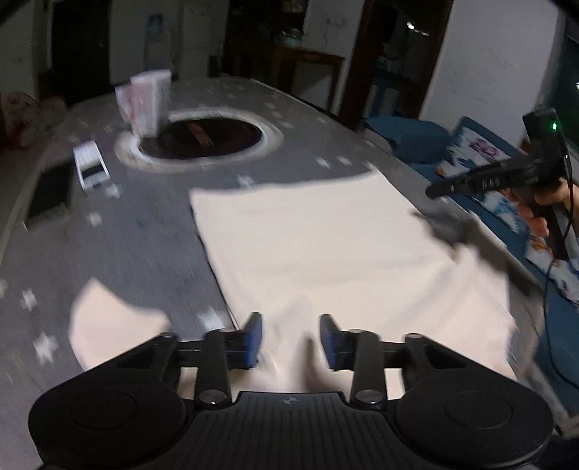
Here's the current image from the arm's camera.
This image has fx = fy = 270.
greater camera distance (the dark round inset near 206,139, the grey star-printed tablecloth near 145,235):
The dark round inset
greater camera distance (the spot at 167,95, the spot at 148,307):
The spot at 167,95
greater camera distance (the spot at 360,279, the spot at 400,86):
The spot at 400,86
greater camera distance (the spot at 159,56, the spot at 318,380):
The spot at 159,56
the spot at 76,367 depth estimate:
0.14 metres
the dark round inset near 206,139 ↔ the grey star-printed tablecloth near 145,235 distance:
0.26 metres
